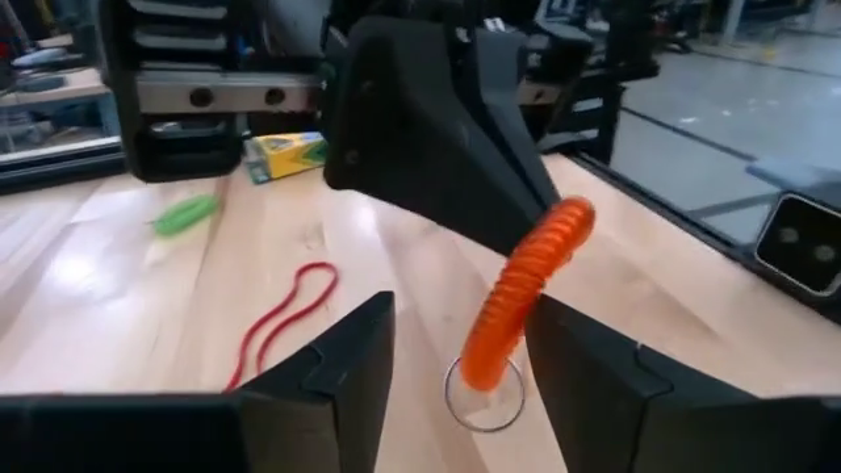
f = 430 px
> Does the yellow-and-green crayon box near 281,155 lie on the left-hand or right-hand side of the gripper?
left
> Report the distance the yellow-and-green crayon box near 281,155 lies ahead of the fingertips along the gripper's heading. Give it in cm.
33.8
